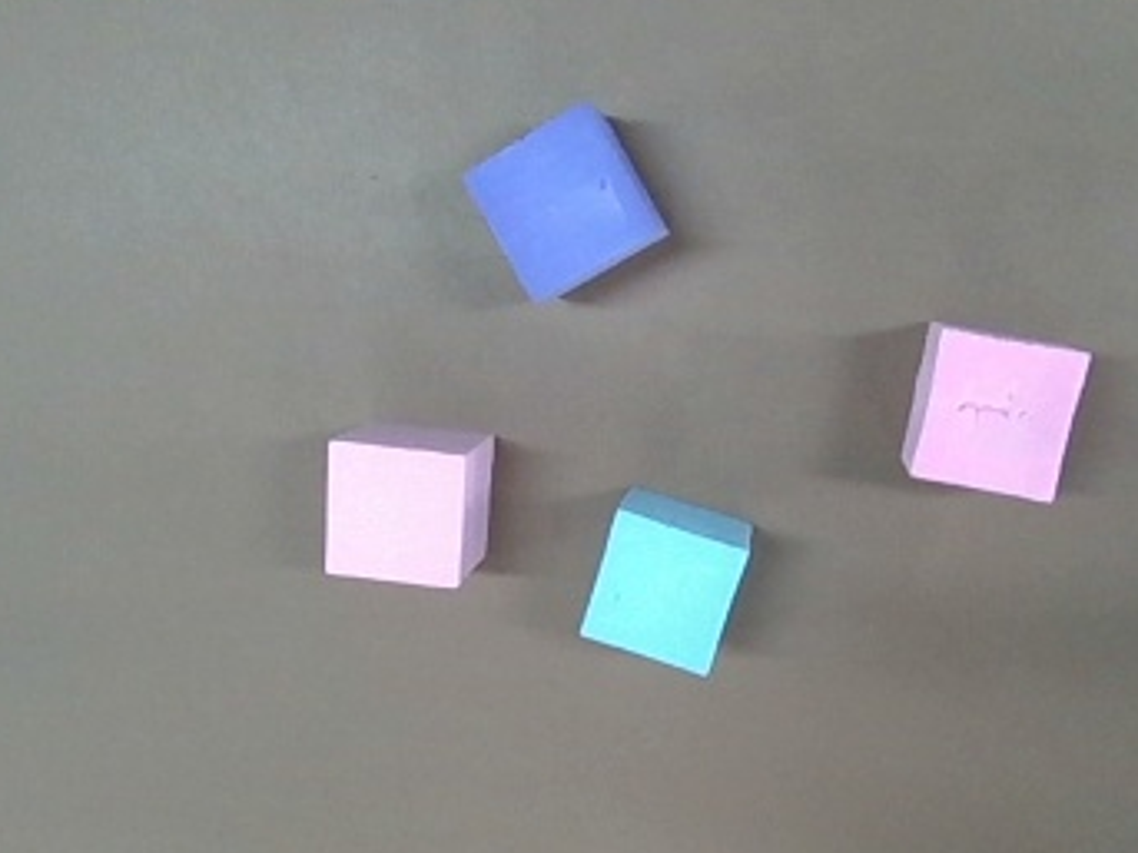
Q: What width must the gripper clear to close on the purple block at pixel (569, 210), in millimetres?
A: 62
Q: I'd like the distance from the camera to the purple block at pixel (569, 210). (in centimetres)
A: 52.6
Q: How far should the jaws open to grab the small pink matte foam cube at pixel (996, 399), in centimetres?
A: 6.4
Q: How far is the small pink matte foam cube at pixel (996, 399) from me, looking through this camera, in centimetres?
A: 52.7
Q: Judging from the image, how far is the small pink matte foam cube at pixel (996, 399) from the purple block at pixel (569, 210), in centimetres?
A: 19.2
